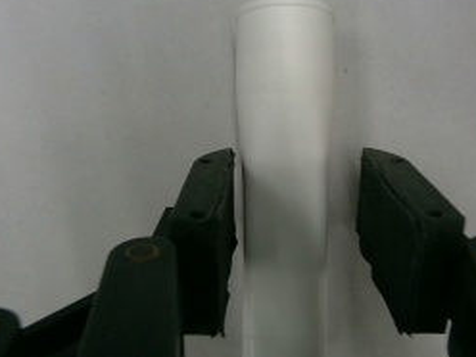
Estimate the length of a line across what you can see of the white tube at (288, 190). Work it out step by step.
Physical size ≈ 1.6 cm
Edge pixels: (244, 190), (325, 190)
Size in pixels = 325 - 244 = 81 px
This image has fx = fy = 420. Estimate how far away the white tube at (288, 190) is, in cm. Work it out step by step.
Depth = focal length · physical size / size in pixels = 420 · 1.6 / 81 = 8.3 cm
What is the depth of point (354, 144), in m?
0.115
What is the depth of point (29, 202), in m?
0.116
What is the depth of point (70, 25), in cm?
11.8
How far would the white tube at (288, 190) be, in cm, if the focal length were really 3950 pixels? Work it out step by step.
Depth = focal length · physical size / size in pixels = 3950 · 1.6 / 81 = 78.0 cm
